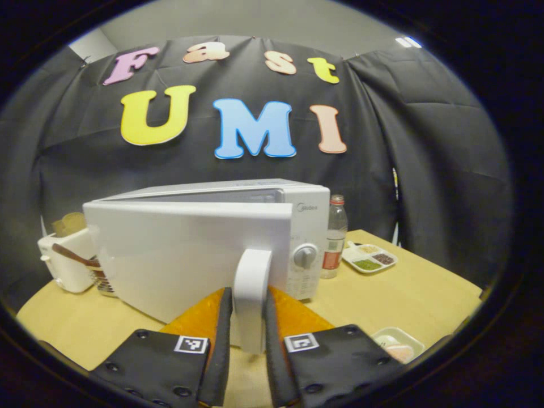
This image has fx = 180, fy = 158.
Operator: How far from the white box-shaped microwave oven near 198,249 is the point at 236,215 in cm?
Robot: 5.1 centimetres
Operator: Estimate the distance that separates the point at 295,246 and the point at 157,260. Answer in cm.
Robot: 20.6 centimetres
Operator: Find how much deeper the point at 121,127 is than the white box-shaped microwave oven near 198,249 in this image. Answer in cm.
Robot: 35.0 centimetres
